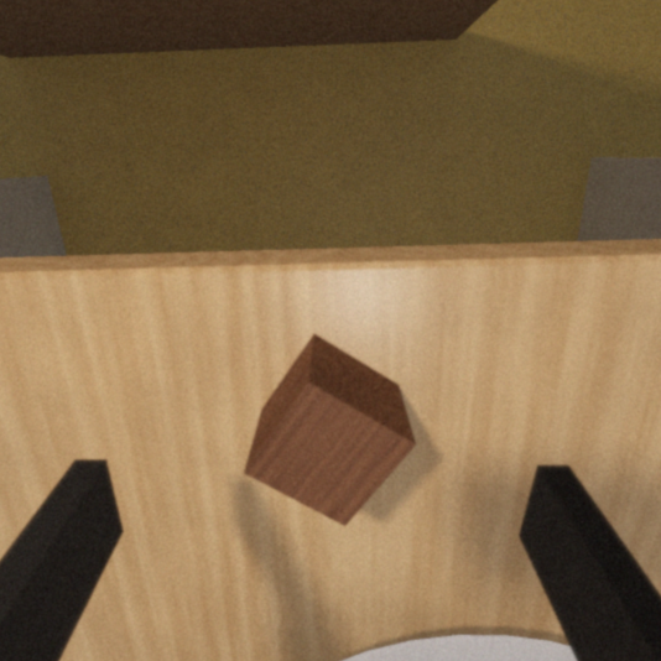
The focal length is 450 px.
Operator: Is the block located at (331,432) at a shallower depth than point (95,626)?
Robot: Yes
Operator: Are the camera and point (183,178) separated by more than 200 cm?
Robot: No
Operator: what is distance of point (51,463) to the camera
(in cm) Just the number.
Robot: 18.1
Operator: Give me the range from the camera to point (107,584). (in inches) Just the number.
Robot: 8.1
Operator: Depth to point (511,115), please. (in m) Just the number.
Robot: 0.969
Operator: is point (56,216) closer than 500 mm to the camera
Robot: No
